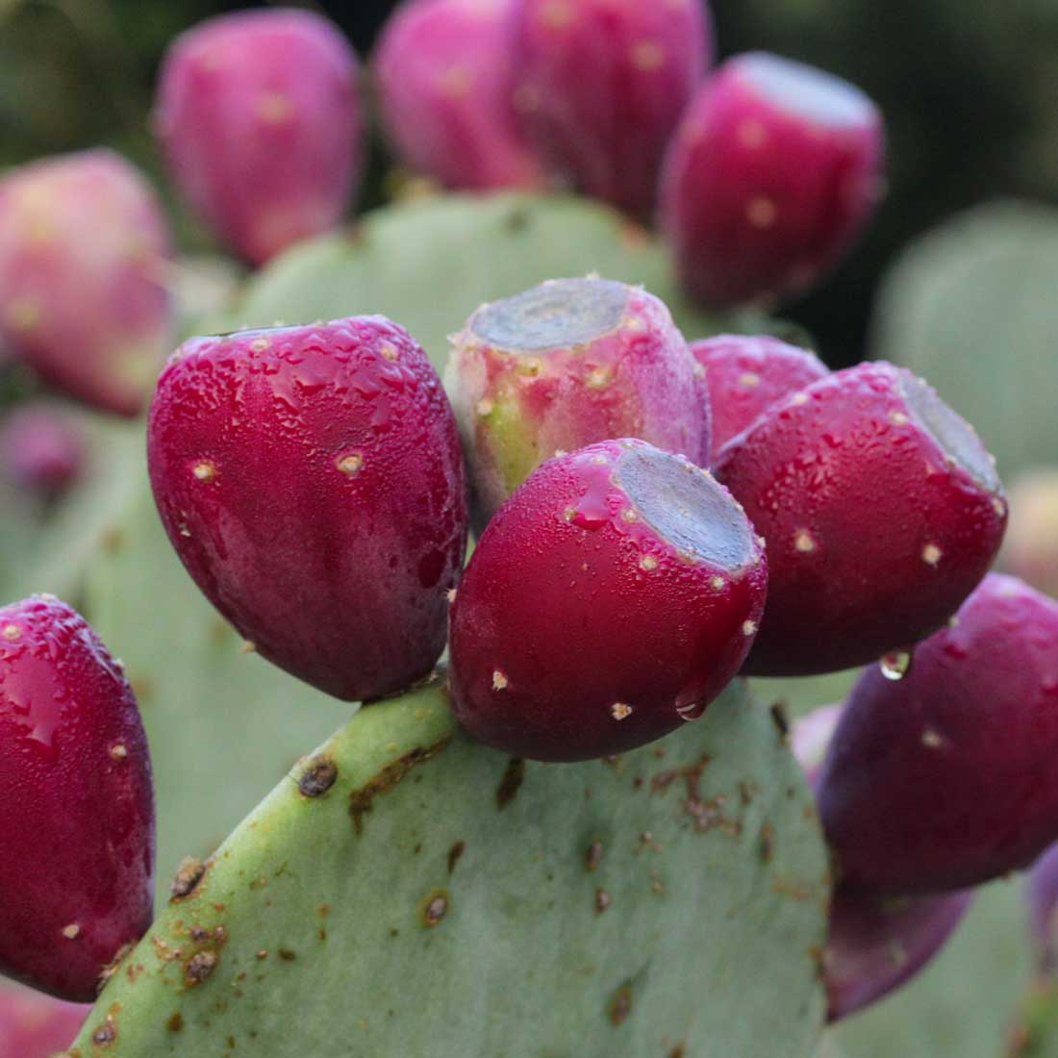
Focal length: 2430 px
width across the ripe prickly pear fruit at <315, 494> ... 52 millimetres
